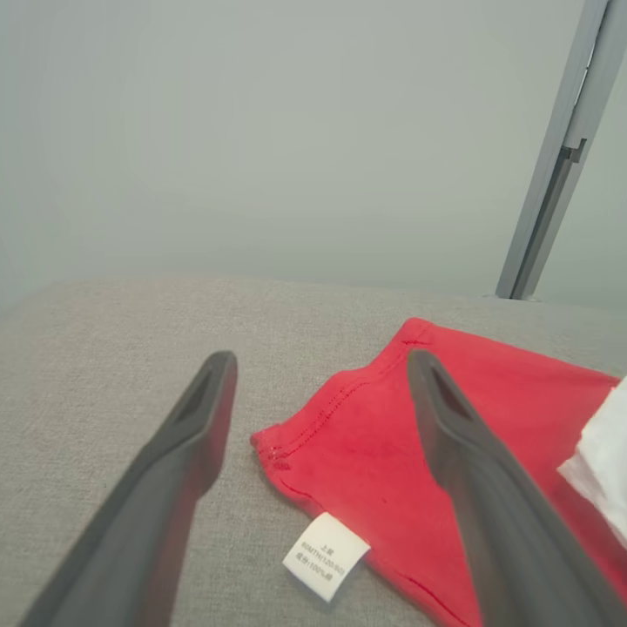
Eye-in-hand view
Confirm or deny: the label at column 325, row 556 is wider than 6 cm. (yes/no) no
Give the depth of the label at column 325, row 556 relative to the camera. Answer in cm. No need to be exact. 18 cm
